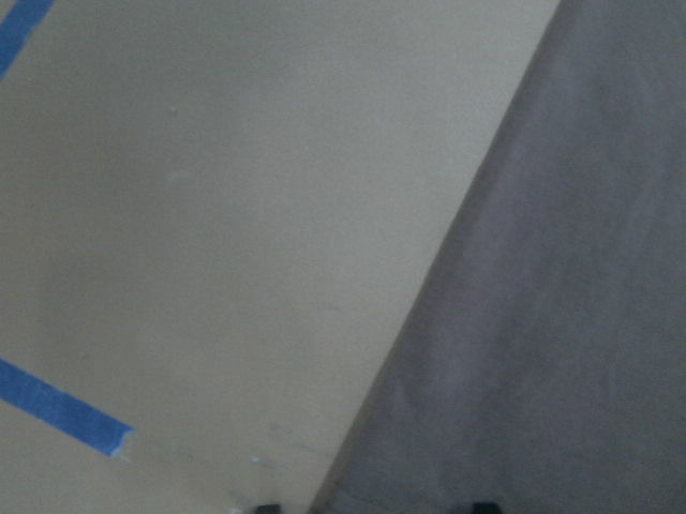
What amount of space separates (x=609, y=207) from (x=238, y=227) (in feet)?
0.400

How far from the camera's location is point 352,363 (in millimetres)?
155

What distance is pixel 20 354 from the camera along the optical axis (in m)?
0.149

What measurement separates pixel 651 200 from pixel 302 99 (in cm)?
12.1

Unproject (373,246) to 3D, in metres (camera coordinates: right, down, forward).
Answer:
(0.010, -0.004, 0.159)

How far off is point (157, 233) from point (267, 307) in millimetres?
42

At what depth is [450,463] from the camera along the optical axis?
154 millimetres

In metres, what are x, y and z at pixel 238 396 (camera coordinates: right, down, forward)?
(-0.032, 0.042, 0.152)

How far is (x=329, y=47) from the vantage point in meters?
0.165

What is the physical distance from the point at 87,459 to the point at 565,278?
0.158 metres

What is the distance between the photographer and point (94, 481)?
0.147 m

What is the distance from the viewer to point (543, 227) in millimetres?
163

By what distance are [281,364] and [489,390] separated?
0.066m

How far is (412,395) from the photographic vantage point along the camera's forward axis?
155 millimetres

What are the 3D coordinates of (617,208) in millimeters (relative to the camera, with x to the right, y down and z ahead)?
(91, -17, 166)

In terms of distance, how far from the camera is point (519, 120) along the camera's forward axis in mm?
167

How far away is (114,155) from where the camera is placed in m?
0.157

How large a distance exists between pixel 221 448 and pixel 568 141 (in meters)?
0.149
